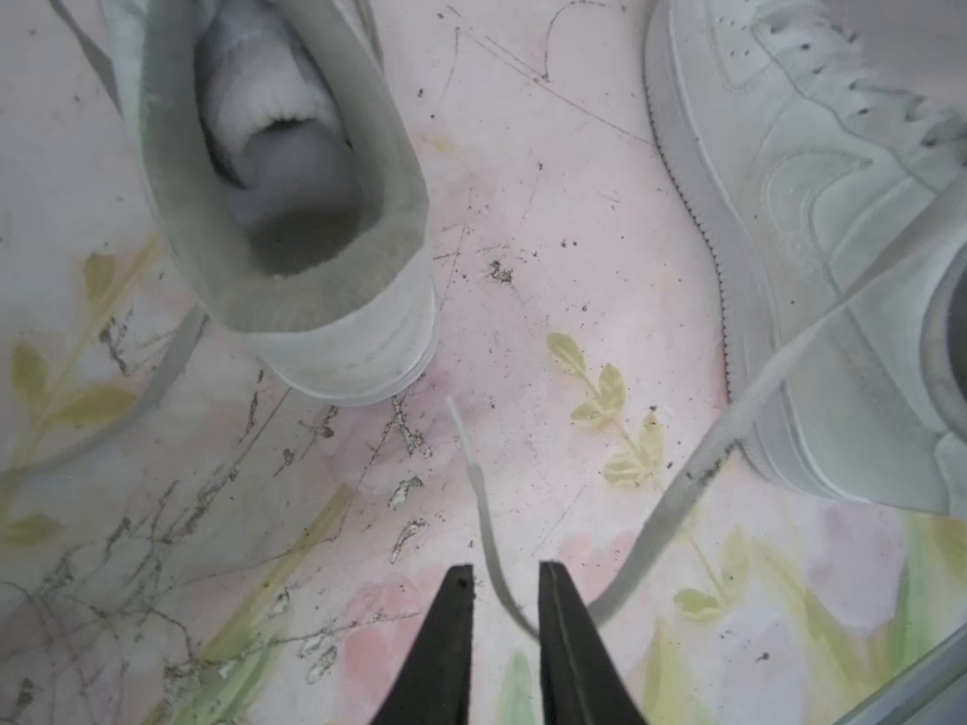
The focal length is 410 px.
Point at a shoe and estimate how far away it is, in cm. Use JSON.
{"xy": [341, 295], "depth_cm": 8.8}
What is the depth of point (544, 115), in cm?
23.1
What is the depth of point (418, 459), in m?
0.19
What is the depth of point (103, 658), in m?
0.16
